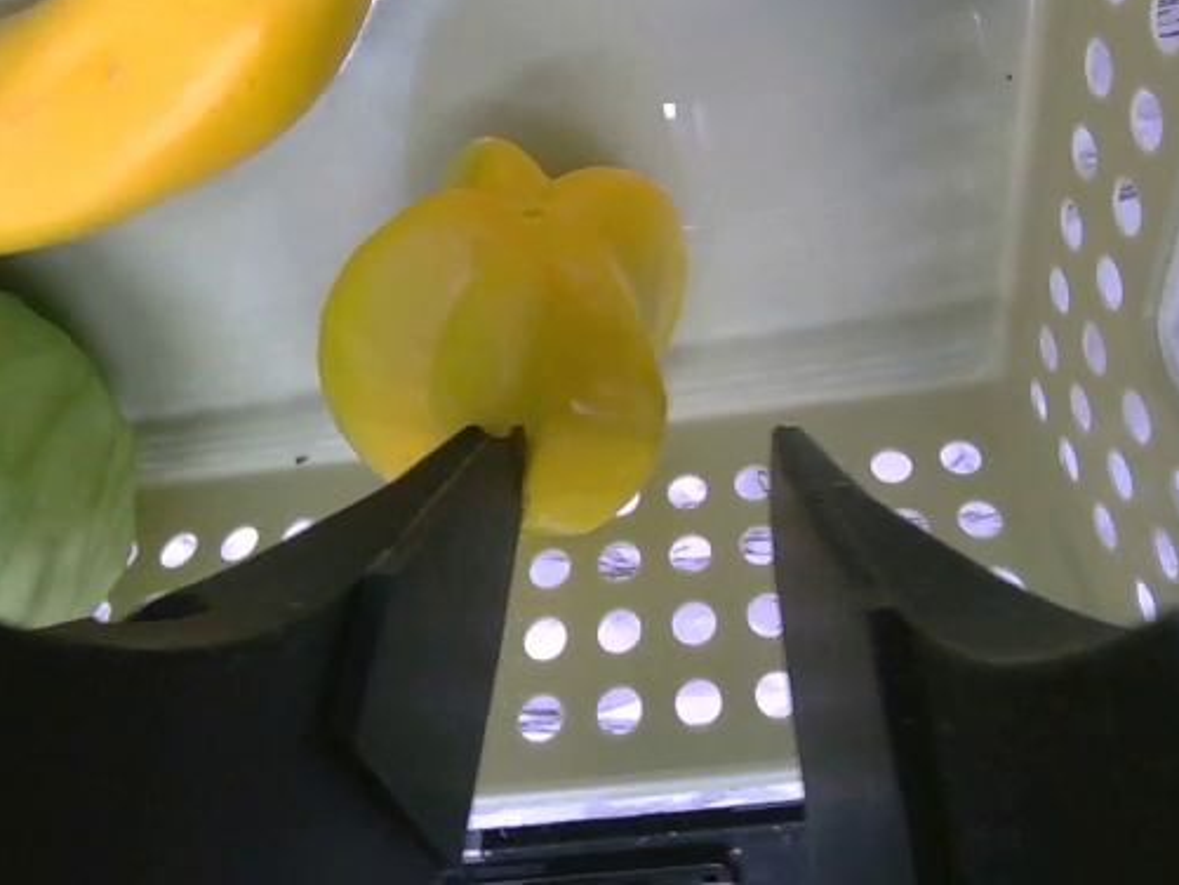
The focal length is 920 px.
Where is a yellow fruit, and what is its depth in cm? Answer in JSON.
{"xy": [514, 302], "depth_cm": 13.2}
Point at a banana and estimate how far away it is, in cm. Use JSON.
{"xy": [205, 20], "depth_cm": 11.6}
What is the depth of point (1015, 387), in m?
0.20
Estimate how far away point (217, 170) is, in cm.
13.3
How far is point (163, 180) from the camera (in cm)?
13.0
